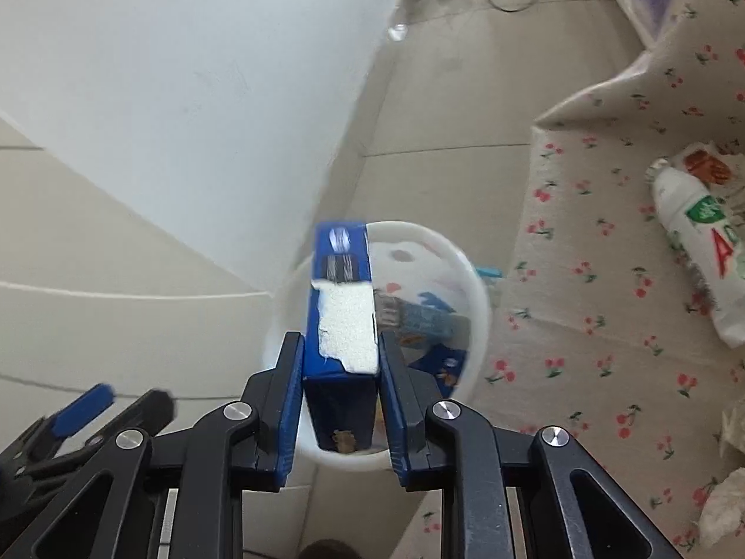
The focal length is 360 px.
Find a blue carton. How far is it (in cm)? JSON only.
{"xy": [340, 398], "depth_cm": 10.6}
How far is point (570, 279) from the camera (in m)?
0.18
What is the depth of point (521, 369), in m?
0.18
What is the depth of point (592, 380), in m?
0.15
